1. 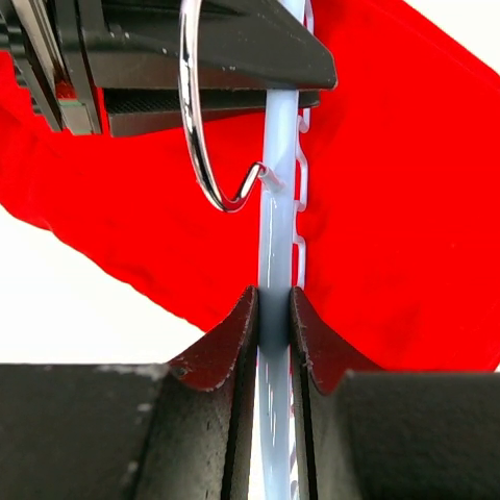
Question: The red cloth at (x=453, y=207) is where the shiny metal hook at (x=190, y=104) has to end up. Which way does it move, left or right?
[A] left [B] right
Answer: [B]

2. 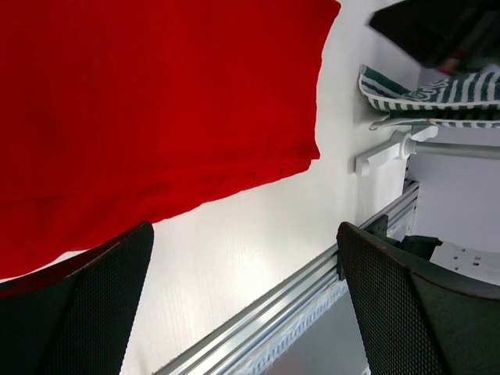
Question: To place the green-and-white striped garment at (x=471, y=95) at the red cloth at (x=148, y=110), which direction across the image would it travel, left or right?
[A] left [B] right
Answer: [A]

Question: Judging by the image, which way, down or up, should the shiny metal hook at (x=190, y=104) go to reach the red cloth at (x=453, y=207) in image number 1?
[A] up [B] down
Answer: [B]

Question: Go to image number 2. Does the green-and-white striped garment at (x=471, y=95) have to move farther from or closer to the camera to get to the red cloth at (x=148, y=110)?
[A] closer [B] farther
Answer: [A]

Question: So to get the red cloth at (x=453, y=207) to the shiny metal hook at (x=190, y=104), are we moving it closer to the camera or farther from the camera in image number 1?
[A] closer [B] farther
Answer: [A]

